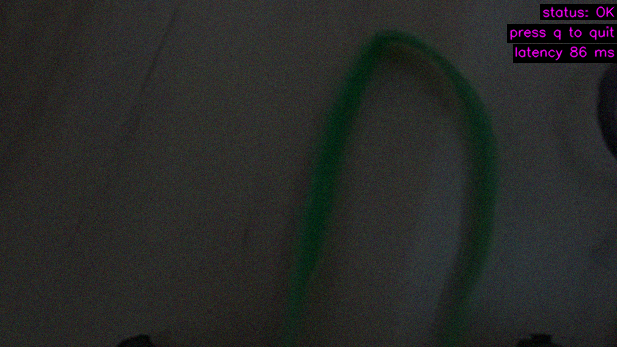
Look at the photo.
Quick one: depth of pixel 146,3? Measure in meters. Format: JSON {"estimate_m": 0.108}
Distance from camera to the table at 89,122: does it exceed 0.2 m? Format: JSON {"estimate": false}
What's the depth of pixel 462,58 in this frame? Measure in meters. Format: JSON {"estimate_m": 0.110}
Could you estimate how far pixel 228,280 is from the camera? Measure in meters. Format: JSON {"estimate_m": 0.104}
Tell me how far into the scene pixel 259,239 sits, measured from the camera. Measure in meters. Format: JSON {"estimate_m": 0.105}
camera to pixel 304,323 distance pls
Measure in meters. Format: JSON {"estimate_m": 0.104}
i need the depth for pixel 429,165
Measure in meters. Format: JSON {"estimate_m": 0.108}
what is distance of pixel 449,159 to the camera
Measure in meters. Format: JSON {"estimate_m": 0.108}
